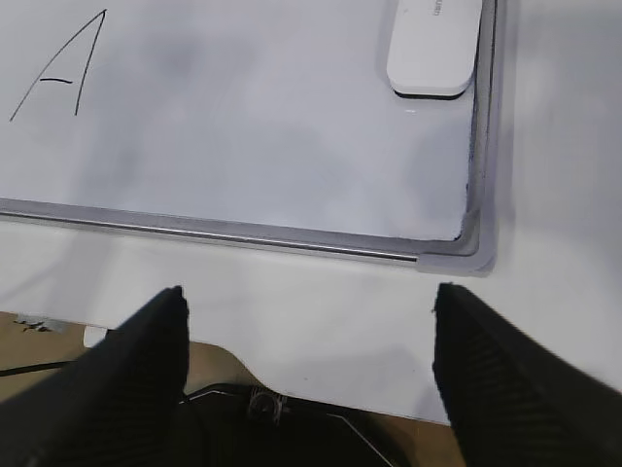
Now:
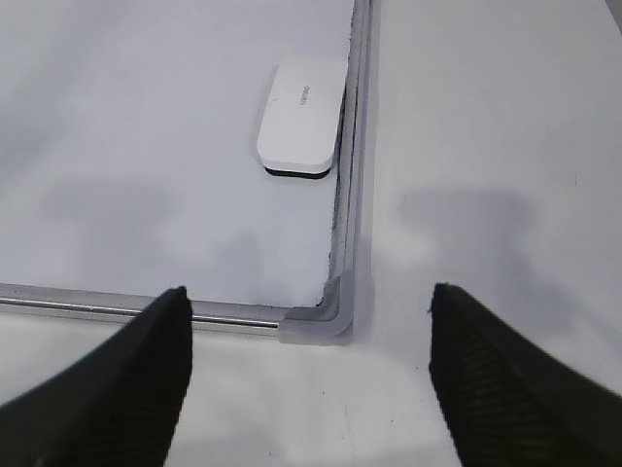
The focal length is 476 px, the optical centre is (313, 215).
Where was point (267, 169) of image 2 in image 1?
[397, 93]
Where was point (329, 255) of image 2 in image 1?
[467, 186]
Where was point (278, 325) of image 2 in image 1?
[417, 259]
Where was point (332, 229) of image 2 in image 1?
[470, 158]
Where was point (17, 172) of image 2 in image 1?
[160, 106]
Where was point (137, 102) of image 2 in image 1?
[258, 22]
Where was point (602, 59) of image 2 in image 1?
out of view
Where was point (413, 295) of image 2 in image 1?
[558, 227]
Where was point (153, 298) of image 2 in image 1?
[297, 229]
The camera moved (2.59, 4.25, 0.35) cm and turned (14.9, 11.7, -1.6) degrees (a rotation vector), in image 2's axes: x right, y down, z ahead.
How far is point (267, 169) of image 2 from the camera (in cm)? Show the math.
Same point in image 1: (397, 93)
Lens distortion: small
With the camera's turn undone = (397, 93) rotated by (-14.9, -11.7, 1.6) degrees = (299, 222)
Parallax in y = 222 − 169 = 53 px
Pixels from centre = 222 − 215 = 7 px
Depth = (focal length × move down − pixels from centre × move ahead) / parallax = (476 × 4.25 − 7 × 0.35) / 53 = (2023 − 2.45) / 53 = 2020.55 / 53 = 38.1 cm
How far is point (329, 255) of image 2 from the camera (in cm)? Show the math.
Same point in image 1: (467, 186)
Lens distortion: small
With the camera's turn undone = (467, 186) rotated by (-14.9, -11.7, 1.6) degrees = (365, 313)
Parallax in y = 313 − 255 = 58 px
Pixels from centre = 313 − 215 = 98 px
Depth = (focal length × move down − pixels from centre × move ahead) / parallax = (476 × 4.25 − 98 × 0.35) / 58 = (2023 − 34.3) / 58 = 1988.7 / 58 = 34.3 cm
